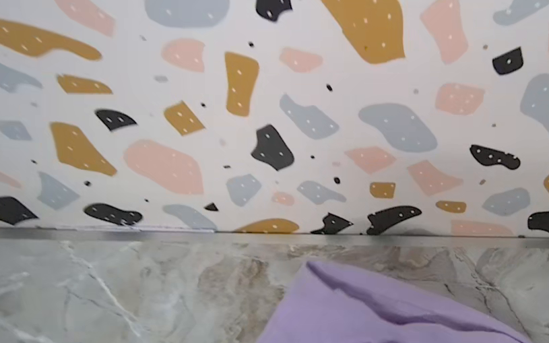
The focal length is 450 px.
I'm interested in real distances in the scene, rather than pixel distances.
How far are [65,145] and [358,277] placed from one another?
9.58 inches

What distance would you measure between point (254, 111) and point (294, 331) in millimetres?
154

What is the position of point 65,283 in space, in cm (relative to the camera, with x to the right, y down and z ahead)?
(-15.8, 8.5, 41.7)

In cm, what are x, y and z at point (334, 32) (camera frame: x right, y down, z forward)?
(3.7, -7.8, 27.6)

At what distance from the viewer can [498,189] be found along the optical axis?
336 millimetres

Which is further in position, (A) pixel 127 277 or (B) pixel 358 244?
(A) pixel 127 277

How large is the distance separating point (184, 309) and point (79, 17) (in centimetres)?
20.1

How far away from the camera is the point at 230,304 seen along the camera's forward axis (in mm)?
372

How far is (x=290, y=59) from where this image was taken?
0.975 ft

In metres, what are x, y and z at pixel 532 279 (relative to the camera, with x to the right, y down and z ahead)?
(0.205, 0.082, 0.322)

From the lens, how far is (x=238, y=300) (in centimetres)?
37.2

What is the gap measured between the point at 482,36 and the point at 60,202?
1.237 ft

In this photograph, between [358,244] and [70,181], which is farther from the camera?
[70,181]

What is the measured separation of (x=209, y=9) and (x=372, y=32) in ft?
0.311

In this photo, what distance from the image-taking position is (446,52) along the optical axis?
26.6 cm

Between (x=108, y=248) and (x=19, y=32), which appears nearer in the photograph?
(x=19, y=32)

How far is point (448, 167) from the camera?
33.1cm

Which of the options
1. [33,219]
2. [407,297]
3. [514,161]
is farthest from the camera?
[33,219]

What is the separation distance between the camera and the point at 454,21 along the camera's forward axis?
0.819 feet

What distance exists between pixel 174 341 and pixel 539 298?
0.280 metres

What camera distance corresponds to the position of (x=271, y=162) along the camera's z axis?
1.212ft

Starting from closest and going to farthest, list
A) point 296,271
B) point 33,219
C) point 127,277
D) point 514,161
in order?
point 514,161
point 296,271
point 127,277
point 33,219

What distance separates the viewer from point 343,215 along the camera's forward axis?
39.8 centimetres
